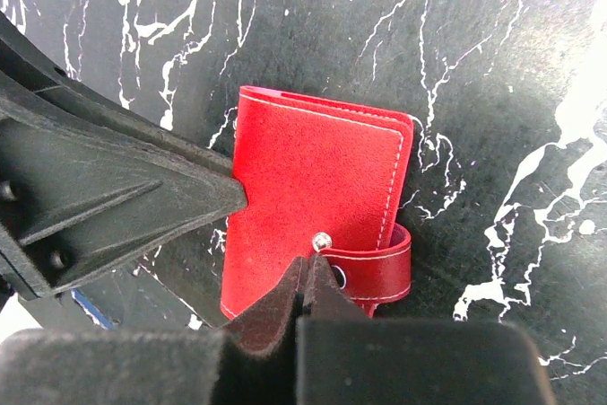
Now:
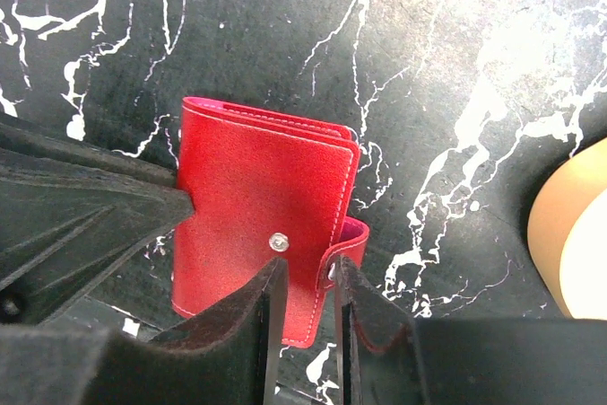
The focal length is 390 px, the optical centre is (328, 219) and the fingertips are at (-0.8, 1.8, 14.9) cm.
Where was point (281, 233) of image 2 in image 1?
[324, 232]
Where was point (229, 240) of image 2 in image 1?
[275, 236]
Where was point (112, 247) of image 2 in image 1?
[159, 225]
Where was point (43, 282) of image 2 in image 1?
[94, 246]
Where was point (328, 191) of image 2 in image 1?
[375, 184]
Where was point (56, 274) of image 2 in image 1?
[106, 241]
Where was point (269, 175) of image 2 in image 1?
[313, 164]
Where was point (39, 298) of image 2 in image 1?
[85, 260]
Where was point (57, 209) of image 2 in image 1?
[108, 176]
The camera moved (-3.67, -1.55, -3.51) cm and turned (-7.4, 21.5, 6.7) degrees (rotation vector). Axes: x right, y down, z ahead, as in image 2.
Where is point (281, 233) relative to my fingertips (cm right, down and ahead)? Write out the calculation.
Match in image 1: (324, 232)
Lens distortion: small
Without the rotation = (324, 232) rotated by (7.4, -21.5, -6.7) degrees = (168, 190)
Disparity in x = 168 - 281 = -113 px
Pixels from centre = 168 - 328 = -160 px
Depth = (focal length * move right - pixels from centre * move ahead) / disparity = (390 * (-3.67) - (-160) * (-3.51)) / (-113) = (-1431.3 - 561.6) / (-113) = -1992.9 / (-113) = 17.6 cm
Right of the camera = (x - centre x) * depth / focal length = (281 - 328) * 17.6 / 390 = -2.1 cm
Down from the camera = (y - centre y) * depth / focal length = (233 - 219) * 17.6 / 390 = 0.6 cm
Offset = (right, down, depth) - fingertips = (-2.1, 0.6, 17.6) - (-0.8, 1.8, 14.9) = (-1.3, -1.2, 2.7) cm
Between the fingers? no
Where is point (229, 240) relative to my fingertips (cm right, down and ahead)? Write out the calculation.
Match in image 1: (275, 236)
Lens distortion: small
Without the rotation = (275, 236) rotated by (7.4, -21.5, -6.7) degrees = (109, 200)
Disparity in x = 109 - 229 = -120 px
Pixels from centre = 109 - 328 = -219 px
Depth = (focal length * move right - pixels from centre * move ahead) / disparity = (390 * (-3.67) - (-219) * (-3.51)) / (-120) = (-1431.3 - 768.69) / (-120) = -2199.99 / (-120) = 18.3 cm
Right of the camera = (x - centre x) * depth / focal length = (229 - 328) * 18.3 / 390 = -4.6 cm
Down from the camera = (y - centre y) * depth / focal length = (240 - 219) * 18.3 / 390 = 1.0 cm
Offset = (right, down, depth) - fingertips = (-4.6, 1.0, 18.3) - (-0.8, 1.8, 14.9) = (-3.8, -0.8, 3.4) cm
Between the fingers? no
